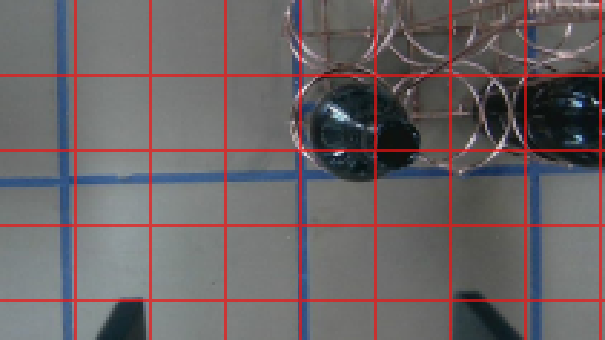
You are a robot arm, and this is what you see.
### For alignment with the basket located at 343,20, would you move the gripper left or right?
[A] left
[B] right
B

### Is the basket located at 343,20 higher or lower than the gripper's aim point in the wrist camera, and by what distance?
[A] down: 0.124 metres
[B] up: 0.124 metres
B

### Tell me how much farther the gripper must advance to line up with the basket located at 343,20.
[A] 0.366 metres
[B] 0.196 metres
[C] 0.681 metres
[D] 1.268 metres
A

